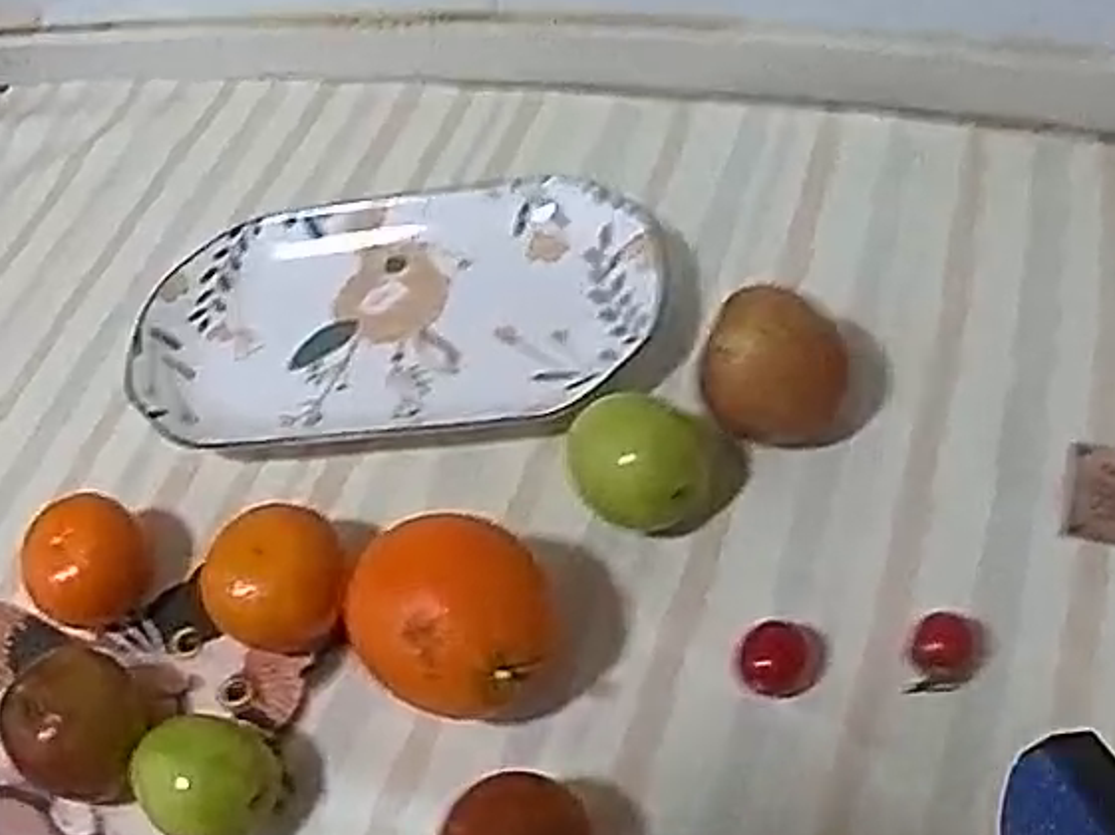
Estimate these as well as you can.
Input: Which has the narrower real-world width, the big orange located at 452,615 or the plate located at 440,309?
Output: big orange
Input: If someone slid the green fruit located at 207,776 over to the plate located at 440,309, would it travel up or down in the frame?
Output: up
Input: Take the big orange located at 452,615 as the reference point: in the frame, is the green fruit located at 207,776 up or down from it?
Output: down
Input: Against the green fruit located at 207,776, is the big orange located at 452,615 positioned right or left in this shot?
Output: right
Input: When the plate located at 440,309 is moved to the green fruit located at 207,776, does it go right or left in the photo?
Output: left
